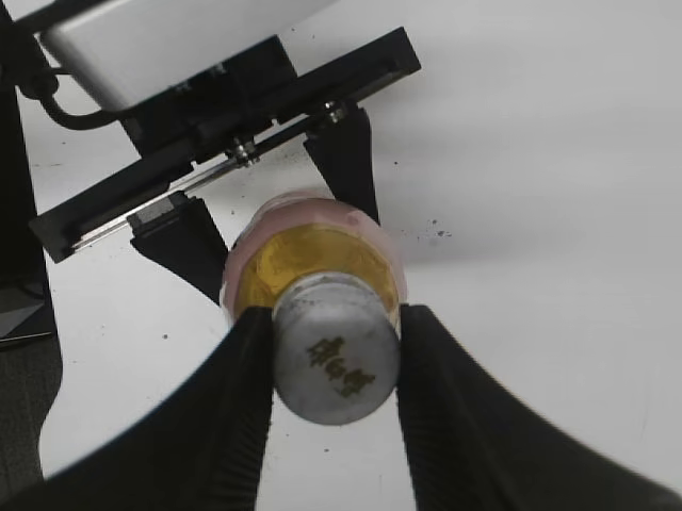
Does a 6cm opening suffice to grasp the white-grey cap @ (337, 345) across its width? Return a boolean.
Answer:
true
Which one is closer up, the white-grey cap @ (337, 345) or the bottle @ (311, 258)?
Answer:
the white-grey cap
